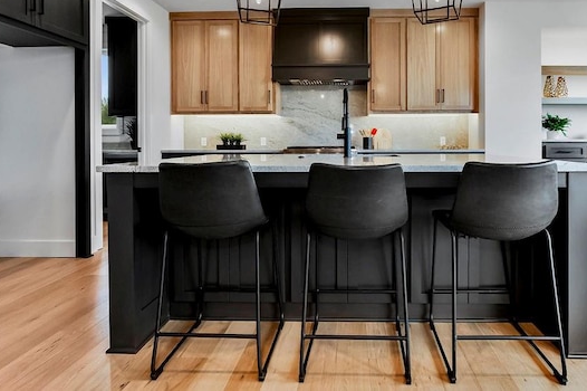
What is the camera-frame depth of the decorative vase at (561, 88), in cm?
495.3
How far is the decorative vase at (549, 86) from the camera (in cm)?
501.6
